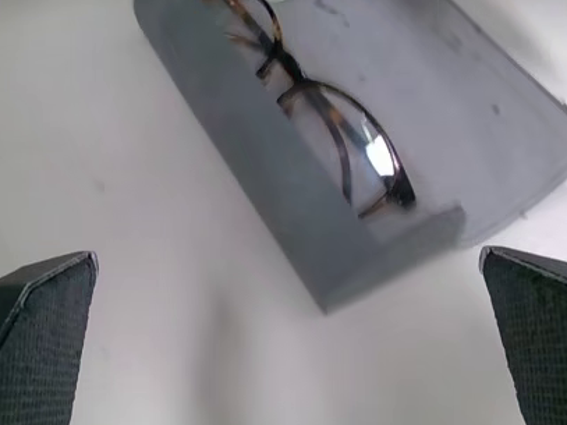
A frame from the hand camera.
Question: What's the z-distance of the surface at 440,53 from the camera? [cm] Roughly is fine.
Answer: 24 centimetres

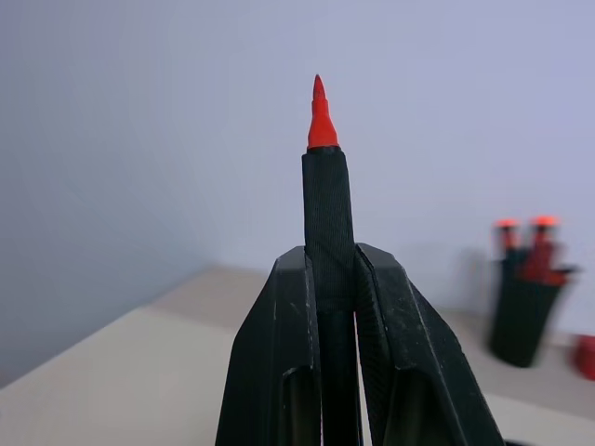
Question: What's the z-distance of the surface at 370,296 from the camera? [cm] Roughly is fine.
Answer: 7 centimetres

